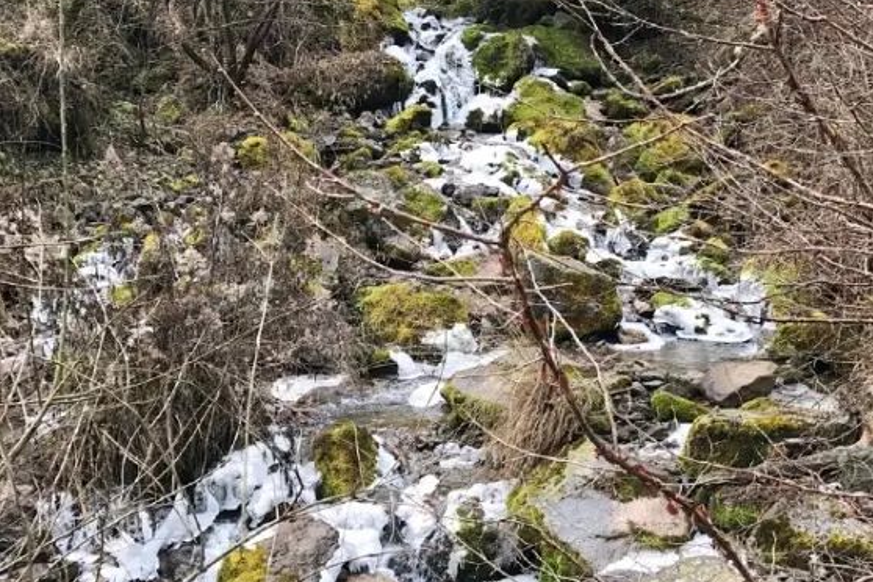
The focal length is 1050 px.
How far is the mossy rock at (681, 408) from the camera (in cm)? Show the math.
Opposite edges: (653, 392), (705, 412)
True span ≈ 30.8 cm
Apparent span = √((705 − 653)² + (412 − 392)²) = 56 px
Depth = focal length × true span ÷ apparent span = 1050 × 30.8 ÷ 56 = 577.5 cm
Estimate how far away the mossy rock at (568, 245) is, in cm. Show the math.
Opposite edges: (548, 239), (589, 249)
True span ≈ 34.1 cm
Apparent span = √((589 − 548)² + (249 − 239)²) = 42 px
Depth = focal length × true span ÷ apparent span = 1050 × 34.1 ÷ 42 = 852.5 cm
